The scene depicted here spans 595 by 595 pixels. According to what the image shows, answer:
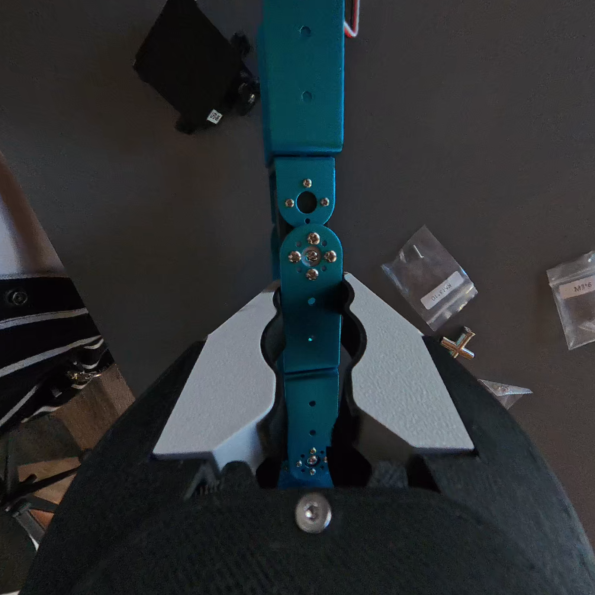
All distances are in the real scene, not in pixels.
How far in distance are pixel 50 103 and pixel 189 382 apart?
0.646 ft

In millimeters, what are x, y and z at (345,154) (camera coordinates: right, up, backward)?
(29, 83, -176)

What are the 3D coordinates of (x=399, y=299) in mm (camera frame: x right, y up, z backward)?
(72, -2, -203)

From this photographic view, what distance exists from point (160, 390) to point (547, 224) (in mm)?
228

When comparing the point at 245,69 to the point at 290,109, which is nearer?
the point at 290,109

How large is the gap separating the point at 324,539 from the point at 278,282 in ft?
0.305

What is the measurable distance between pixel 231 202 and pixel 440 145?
128 mm

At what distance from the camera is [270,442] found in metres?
0.073

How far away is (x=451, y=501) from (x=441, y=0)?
213 mm

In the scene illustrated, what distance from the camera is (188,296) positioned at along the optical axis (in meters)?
0.215

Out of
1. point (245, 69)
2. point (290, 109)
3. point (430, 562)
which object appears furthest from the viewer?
point (245, 69)

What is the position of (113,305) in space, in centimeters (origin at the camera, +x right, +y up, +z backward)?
(-12.9, -0.6, -22.2)

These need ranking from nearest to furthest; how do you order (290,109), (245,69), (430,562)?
(430,562), (290,109), (245,69)

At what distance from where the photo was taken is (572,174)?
0.552 ft

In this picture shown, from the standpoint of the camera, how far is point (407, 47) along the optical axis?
0.156m

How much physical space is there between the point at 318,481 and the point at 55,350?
23.1 centimetres

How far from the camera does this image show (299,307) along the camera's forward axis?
4.87 inches

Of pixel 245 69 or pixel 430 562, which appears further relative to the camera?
pixel 245 69

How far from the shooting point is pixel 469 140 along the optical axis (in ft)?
0.550

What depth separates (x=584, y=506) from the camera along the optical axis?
10.11 inches

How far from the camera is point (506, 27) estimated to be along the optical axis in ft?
0.489

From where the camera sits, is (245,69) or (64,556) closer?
(64,556)

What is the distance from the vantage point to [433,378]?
0.078 m
